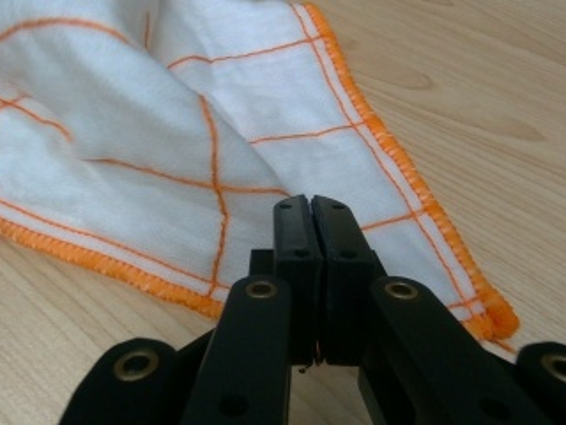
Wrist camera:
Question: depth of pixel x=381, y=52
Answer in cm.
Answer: ~18.6 cm.

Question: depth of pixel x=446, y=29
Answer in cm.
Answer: ~19.7 cm.

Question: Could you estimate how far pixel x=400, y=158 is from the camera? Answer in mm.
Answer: ~151 mm.

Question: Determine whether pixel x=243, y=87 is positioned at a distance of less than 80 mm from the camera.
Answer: No.

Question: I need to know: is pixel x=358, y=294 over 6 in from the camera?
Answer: No.

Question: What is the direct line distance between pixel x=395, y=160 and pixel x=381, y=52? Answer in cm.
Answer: ~6.8 cm.

